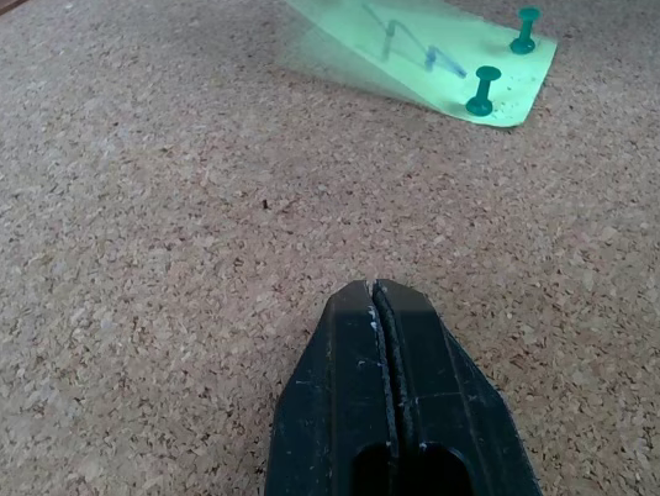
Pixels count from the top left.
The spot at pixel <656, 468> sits 0.09m from the camera.
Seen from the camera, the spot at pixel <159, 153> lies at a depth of 0.14m.
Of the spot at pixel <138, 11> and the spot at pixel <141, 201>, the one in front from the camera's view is the spot at pixel <141, 201>.
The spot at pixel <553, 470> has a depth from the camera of 0.09m.
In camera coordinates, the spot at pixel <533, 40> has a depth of 0.17m.
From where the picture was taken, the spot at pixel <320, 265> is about 0.11m away.
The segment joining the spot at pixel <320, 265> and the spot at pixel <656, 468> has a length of 0.08m.
